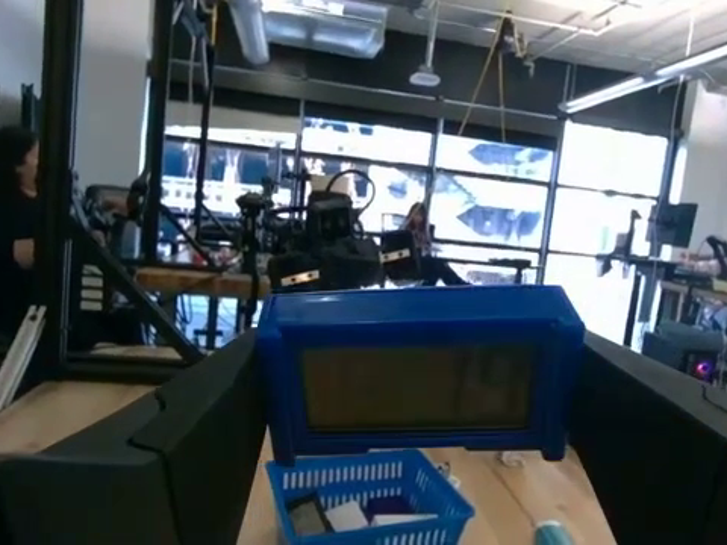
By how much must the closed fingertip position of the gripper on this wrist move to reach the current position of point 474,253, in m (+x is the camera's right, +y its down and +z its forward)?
(1.007, -0.193, 4.383)

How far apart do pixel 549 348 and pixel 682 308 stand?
167.32 inches

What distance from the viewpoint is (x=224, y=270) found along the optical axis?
1809 mm

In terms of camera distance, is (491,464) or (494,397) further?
(491,464)

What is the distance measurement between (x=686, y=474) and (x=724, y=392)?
0.015 meters

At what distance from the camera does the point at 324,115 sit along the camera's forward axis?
4.374m

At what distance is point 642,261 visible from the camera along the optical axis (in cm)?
380.0

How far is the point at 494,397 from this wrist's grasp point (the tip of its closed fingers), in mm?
19

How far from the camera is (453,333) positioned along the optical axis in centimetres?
9.2

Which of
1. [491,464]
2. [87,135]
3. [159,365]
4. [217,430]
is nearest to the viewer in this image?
[217,430]

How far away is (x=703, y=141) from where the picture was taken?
407.5cm

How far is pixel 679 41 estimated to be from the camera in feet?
12.107

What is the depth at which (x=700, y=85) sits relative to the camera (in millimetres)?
4080

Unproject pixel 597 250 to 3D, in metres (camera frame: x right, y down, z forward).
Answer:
(2.120, -0.200, 4.395)

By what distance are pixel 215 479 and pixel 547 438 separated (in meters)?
0.064

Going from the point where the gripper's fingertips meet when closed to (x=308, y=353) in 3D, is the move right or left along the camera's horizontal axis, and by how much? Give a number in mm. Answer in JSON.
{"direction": "left", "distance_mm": 24}

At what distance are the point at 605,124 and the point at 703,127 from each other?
30.72 inches

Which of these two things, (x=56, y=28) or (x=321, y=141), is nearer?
(x=56, y=28)

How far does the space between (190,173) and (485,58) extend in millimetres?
2738

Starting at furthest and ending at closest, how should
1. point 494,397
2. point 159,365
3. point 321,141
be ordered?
point 321,141
point 159,365
point 494,397

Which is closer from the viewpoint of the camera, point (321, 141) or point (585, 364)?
point (585, 364)

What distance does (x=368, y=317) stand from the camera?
92mm

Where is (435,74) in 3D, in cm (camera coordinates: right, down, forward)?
(62.6, -171.5, 423.5)

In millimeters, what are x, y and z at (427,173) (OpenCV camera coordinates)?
(583, -897, 4436)

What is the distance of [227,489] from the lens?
82 millimetres

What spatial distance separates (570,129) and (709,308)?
1893 mm

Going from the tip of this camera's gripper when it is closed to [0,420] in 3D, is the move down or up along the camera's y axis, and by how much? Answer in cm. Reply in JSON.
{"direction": "down", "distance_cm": 15.5}
